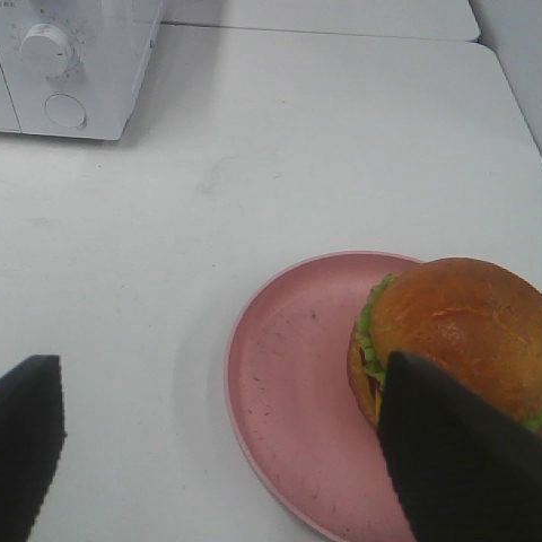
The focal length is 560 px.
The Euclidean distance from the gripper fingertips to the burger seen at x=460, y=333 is 22.3 cm.
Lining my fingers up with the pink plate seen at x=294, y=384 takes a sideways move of 5.4 cm right.
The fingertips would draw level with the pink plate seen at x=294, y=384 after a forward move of 22.1 cm.
